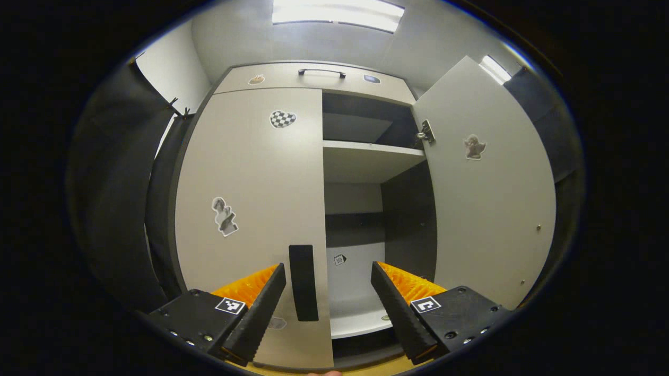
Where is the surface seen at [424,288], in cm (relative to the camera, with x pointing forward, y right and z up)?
(8.3, 6.1, -7.6)

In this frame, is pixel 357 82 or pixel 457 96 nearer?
pixel 457 96

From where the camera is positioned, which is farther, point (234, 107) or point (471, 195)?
point (234, 107)

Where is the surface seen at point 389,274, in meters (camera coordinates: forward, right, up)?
(0.115, 0.044, -0.079)

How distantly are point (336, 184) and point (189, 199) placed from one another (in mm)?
420

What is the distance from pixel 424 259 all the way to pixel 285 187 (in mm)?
351

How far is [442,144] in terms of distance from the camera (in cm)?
27.0

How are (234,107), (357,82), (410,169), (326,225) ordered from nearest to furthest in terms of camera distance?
1. (234,107)
2. (357,82)
3. (410,169)
4. (326,225)

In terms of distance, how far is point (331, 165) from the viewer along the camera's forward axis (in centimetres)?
36.3

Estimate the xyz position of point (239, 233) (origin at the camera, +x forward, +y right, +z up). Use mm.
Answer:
(195, -129, -69)

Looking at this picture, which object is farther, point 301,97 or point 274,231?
point 301,97

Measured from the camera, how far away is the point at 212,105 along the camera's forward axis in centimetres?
23.3

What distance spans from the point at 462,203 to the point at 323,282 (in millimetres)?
266

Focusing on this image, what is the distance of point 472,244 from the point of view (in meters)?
0.194

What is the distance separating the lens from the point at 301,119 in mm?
263

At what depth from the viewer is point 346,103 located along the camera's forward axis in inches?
13.82

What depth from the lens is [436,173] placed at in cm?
29.3

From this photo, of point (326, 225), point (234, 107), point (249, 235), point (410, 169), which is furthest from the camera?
point (326, 225)

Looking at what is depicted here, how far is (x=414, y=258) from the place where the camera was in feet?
1.202

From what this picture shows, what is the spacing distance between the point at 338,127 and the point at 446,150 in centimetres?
29.9

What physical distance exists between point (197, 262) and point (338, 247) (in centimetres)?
41.3

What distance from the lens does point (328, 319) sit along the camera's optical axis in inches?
7.26

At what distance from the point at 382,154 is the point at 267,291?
0.295 m
